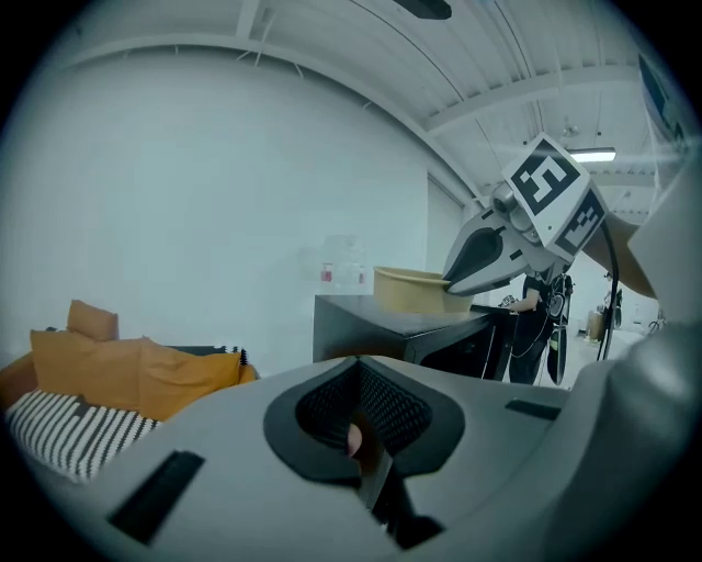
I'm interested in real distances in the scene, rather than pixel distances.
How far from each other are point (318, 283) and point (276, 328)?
38.3 cm

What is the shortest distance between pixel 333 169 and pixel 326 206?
0.956ft

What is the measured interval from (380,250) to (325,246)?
0.481 meters

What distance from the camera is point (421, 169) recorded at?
155.1 cm

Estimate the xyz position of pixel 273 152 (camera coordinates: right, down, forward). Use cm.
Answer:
(-48.9, -77.4, 80.1)

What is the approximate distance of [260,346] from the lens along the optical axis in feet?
2.884

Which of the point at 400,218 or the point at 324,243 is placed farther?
the point at 400,218

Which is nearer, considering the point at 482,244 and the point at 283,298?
the point at 482,244

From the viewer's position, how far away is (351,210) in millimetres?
1131

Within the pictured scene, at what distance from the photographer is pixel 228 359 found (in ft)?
2.203

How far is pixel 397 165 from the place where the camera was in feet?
4.427

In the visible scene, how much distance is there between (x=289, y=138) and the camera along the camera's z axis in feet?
2.738

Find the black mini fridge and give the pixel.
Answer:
(395, 328)

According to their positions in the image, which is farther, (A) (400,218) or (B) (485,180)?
(B) (485,180)

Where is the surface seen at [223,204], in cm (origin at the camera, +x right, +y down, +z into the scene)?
(-69.8, -39.8, 70.3)

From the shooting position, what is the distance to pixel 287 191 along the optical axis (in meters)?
0.888

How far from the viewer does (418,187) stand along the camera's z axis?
60.13 inches

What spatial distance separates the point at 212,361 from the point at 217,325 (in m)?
0.205
